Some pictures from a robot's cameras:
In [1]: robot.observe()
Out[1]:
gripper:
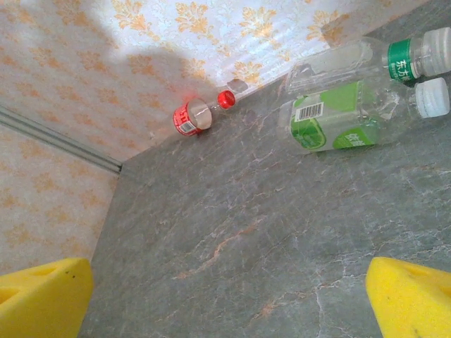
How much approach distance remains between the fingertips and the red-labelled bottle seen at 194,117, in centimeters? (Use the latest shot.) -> 43.7 cm
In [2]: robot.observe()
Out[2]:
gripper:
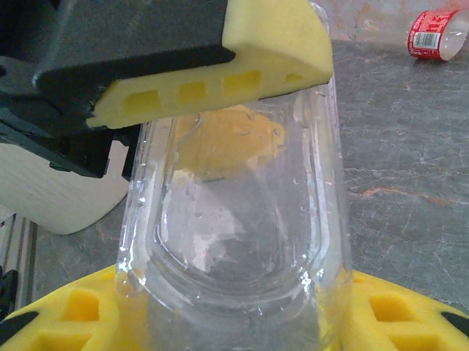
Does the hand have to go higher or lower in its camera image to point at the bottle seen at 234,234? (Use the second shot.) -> Up
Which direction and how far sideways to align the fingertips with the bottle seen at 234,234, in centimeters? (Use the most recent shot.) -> Left: 0.1 cm
